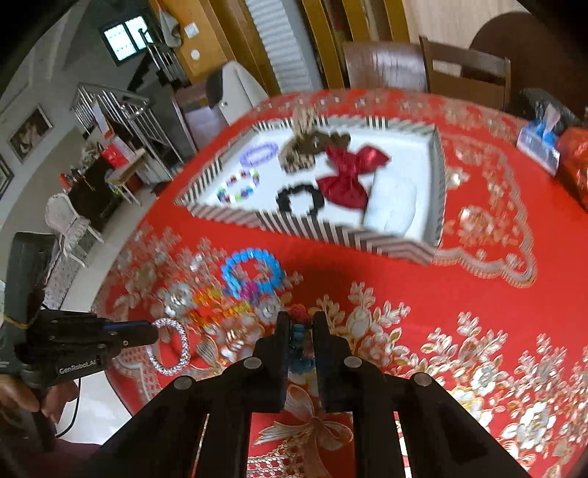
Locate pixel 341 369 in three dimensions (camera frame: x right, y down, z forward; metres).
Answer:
(0.016, 0.038, 0.073)

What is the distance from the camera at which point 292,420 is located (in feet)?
0.490

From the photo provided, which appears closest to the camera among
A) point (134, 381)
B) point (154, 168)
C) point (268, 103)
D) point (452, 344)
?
point (452, 344)

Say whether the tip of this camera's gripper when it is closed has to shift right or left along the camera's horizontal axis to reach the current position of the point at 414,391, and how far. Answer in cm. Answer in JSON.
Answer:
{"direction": "right", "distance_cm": 3.7}

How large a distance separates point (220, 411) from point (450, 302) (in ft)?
0.634

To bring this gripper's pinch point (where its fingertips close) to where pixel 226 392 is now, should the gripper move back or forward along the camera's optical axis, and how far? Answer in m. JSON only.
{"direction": "back", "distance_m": 0.070}

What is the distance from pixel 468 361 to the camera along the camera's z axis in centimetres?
13.2

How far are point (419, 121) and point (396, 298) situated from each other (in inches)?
14.32

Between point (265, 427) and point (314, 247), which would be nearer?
point (265, 427)

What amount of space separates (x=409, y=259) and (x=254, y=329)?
0.157 m

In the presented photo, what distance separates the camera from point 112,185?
225.2cm

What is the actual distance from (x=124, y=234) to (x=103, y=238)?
0.661 metres

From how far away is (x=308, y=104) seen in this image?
477mm

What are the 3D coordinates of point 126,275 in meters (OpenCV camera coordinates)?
(-0.290, 0.025, 0.309)

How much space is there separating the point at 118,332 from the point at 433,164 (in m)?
0.409

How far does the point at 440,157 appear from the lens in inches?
8.68

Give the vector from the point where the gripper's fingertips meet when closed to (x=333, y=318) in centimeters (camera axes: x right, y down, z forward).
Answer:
(3.1, 1.3, 5.9)

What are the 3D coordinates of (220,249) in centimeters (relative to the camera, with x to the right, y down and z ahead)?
(-9.4, -1.5, 27.0)

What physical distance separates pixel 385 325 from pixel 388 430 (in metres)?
0.139

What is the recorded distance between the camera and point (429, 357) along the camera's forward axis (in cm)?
14.7

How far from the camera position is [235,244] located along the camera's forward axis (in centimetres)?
26.7

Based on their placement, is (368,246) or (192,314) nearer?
(368,246)

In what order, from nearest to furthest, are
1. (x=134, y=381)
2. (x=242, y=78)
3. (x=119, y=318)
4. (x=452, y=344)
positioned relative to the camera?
(x=452, y=344), (x=134, y=381), (x=119, y=318), (x=242, y=78)

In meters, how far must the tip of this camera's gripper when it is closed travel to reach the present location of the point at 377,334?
0.081

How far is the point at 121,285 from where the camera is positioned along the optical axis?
30.1cm

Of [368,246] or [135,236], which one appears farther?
[135,236]

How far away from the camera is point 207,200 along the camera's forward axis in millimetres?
331
